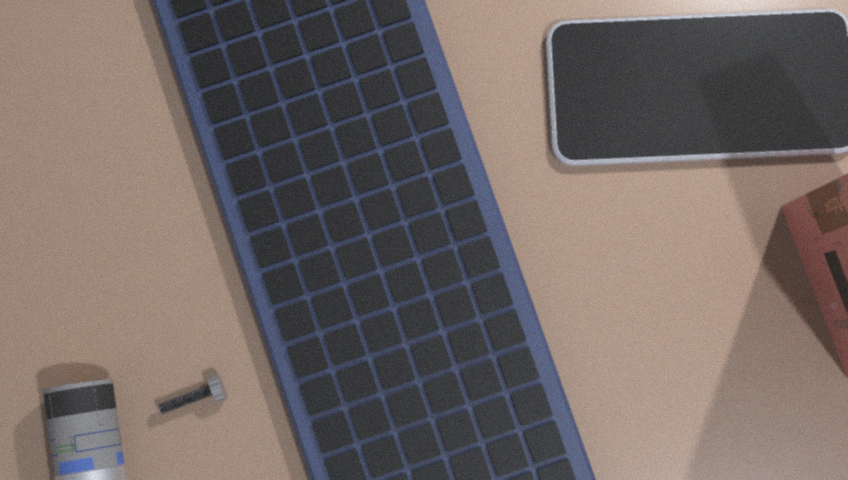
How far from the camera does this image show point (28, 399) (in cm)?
63.3

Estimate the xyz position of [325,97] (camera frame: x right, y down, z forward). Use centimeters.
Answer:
(-4.9, -7.1, 63.2)

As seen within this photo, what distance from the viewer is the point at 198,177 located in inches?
25.40

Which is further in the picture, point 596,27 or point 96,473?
point 596,27

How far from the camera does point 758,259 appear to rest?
2.100 ft

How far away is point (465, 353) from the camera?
2.029 feet

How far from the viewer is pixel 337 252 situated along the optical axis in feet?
2.047

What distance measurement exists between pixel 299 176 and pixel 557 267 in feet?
0.448

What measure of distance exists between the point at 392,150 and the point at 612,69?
0.390 feet

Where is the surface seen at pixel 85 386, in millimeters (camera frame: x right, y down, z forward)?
(-160, 69, 603)

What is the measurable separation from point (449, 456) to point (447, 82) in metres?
0.184

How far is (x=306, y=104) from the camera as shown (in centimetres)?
63.2

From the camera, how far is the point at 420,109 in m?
0.632

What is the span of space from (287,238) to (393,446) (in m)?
0.114

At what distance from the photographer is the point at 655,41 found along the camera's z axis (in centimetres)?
64.4

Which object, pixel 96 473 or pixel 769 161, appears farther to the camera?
pixel 769 161
